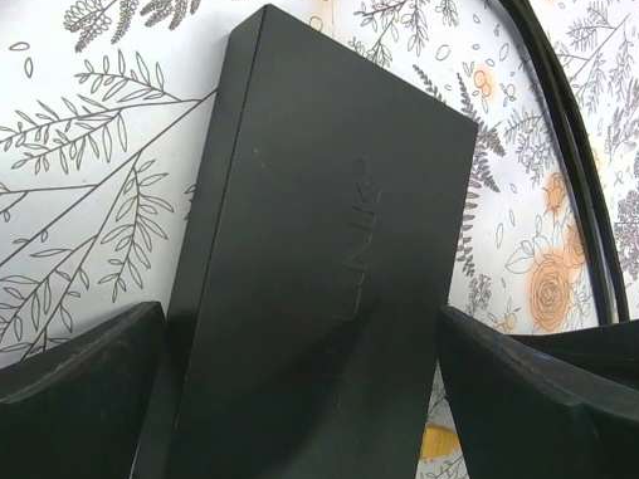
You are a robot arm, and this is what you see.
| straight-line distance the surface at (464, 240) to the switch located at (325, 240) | 102 mm |
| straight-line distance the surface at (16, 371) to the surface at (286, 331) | 76 mm |
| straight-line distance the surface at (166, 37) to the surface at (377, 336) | 119 mm |
